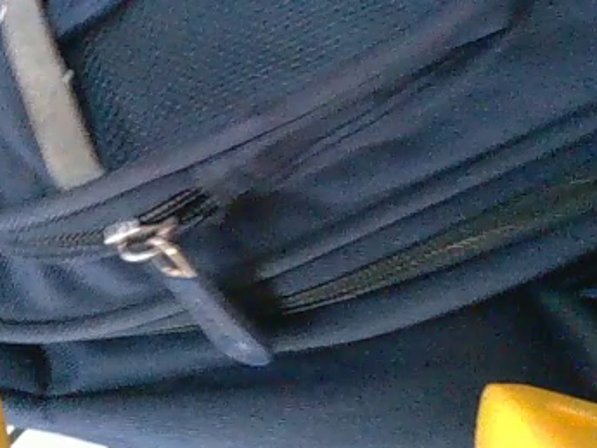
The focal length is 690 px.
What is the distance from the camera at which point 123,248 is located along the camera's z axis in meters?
0.121

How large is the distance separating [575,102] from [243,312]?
72 millimetres

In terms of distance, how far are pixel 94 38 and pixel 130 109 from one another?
0.072ft

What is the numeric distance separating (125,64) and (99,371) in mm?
66

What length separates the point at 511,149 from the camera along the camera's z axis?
12.9cm

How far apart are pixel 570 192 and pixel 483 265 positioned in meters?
0.020

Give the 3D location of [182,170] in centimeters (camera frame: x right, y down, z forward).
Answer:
(-2.1, -1.0, 12.0)

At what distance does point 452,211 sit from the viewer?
132mm

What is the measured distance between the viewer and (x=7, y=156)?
5.25 inches

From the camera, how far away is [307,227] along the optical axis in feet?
0.433

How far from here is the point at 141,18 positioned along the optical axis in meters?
0.137

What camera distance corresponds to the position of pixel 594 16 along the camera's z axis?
128 millimetres

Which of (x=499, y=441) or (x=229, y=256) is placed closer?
(x=499, y=441)

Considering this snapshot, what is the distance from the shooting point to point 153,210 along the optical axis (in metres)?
0.120

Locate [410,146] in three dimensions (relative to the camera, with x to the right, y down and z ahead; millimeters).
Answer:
(20, -15, 129)

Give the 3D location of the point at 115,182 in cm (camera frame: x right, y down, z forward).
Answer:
(-3.3, -0.7, 11.9)

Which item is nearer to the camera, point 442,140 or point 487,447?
point 487,447

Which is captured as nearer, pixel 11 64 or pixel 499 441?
pixel 499 441

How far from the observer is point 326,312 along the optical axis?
0.136 meters
